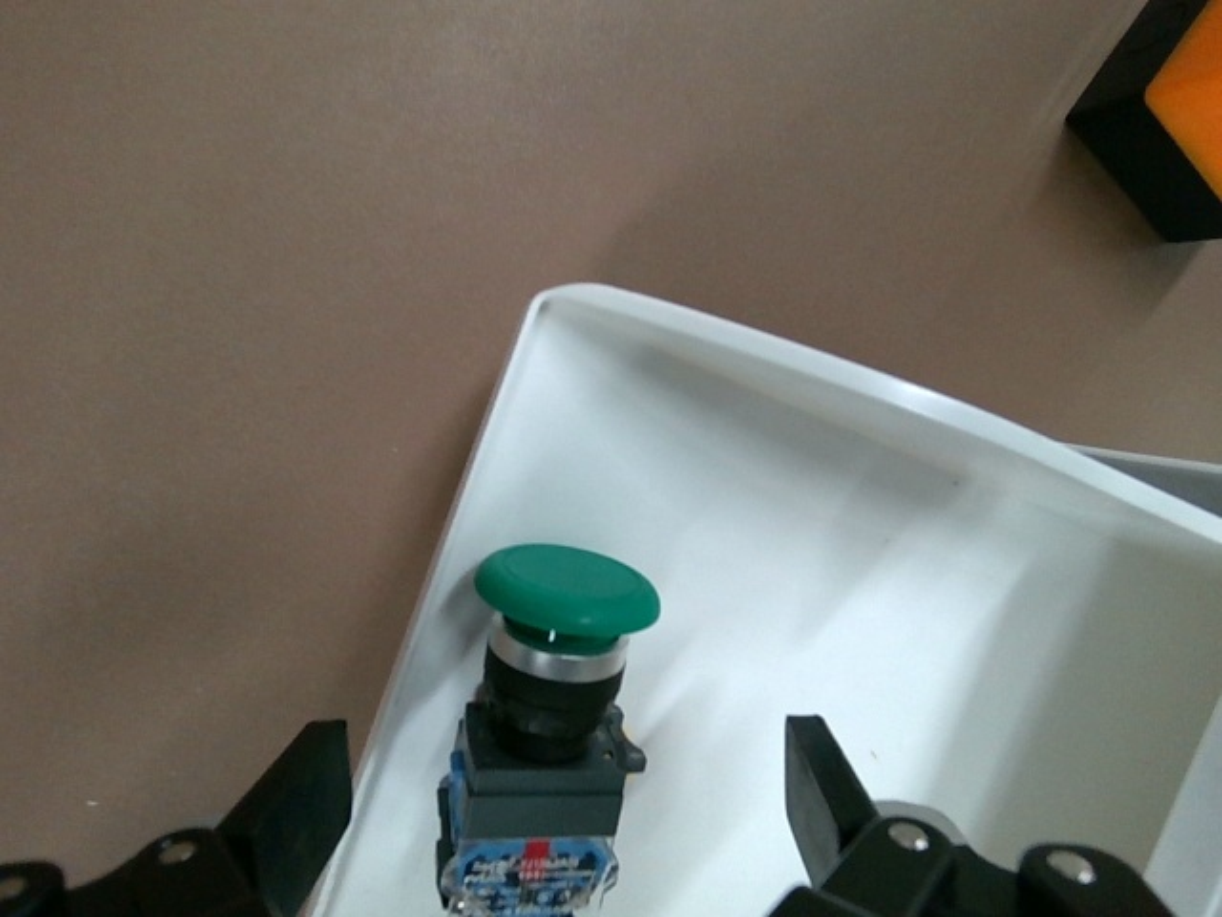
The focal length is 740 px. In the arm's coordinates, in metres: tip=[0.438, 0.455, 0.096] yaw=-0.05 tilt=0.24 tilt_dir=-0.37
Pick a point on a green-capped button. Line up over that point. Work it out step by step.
Green-capped button: at (552, 728)
Going straight down, the gripper lands at: (566, 730)
Offset right in the picture ~ -0.006 m
Offset up in the picture ~ 0.012 m
Picture right, in the arm's axes = (cos(yaw), sin(yaw)) = (cos(-0.05), sin(-0.05)) = (0.999, -0.050)
Picture up, in the arm's axes = (-sin(yaw), cos(yaw)) = (0.050, 0.999)
Move = offset right * picture right + offset up * picture up = -0.006 * (0.999, -0.050) + 0.012 * (0.050, 0.999) = (-0.005, 0.012) m
New position = tip + move = (0.438, 0.455) + (-0.005, 0.012) = (0.433, 0.467) m
Length of the move = sqrt((-0.005)**2 + 0.012**2) = 0.013 m
Already lined up (within 0.02 m)? 0.013 < 0.02, so yes
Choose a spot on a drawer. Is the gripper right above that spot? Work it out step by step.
Drawer: at (800, 375)
Going straight down, the gripper lands at: (566, 730)
Offset right in the picture ~ 0.041 m
Offset up in the picture ~ 0.079 m
Picture right, in the arm's axes = (cos(yaw), sin(yaw)) = (cos(-0.05), sin(-0.05)) = (0.999, -0.050)
Picture up, in the arm's axes = (-sin(yaw), cos(yaw)) = (0.050, 0.999)
Move = offset right * picture right + offset up * picture up = 0.041 * (0.999, -0.050) + 0.079 * (0.050, 0.999) = (0.045, 0.077) m
New position = tip + move = (0.438, 0.455) + (0.045, 0.077) = (0.483, 0.532) m
Length of the move = sqrt(0.045**2 + 0.077**2) = 0.089 m
Lined up (within 0.02 m)? 0.089 >= 0.02, so no
